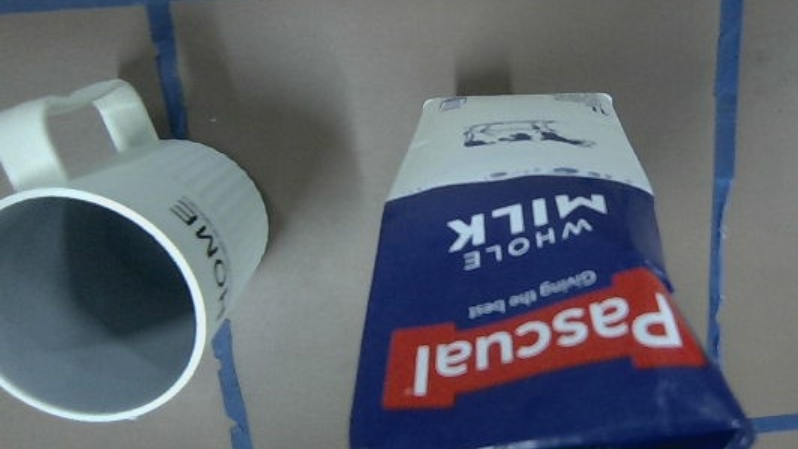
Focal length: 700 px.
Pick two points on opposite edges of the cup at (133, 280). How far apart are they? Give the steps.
Actual span: about 13.2 cm
Opposite edges: (133, 87), (133, 418)
Apparent span = 418 - 87 = 331 px
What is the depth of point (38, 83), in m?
0.30
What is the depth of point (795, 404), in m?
0.37
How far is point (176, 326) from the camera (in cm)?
29.3
